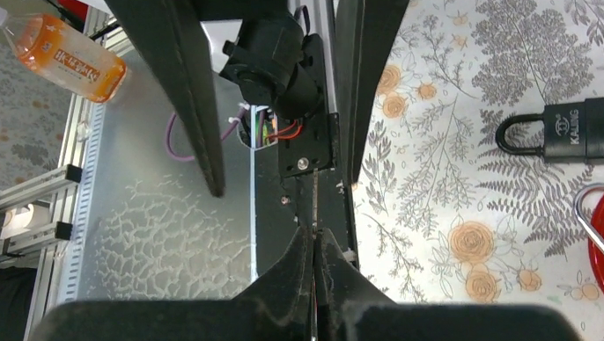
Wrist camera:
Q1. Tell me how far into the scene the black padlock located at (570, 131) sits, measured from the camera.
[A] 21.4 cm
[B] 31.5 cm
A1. B

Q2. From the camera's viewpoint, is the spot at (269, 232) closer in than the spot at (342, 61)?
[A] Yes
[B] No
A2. B

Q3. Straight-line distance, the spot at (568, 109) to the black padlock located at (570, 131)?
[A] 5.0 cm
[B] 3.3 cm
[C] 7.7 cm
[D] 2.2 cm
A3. D

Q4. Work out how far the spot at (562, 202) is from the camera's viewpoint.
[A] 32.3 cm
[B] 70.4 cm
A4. A

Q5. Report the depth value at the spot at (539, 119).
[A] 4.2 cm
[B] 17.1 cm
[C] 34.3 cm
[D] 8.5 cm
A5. C

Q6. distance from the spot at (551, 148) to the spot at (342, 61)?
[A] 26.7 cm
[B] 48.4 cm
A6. A

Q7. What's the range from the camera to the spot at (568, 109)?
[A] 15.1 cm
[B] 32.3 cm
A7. B

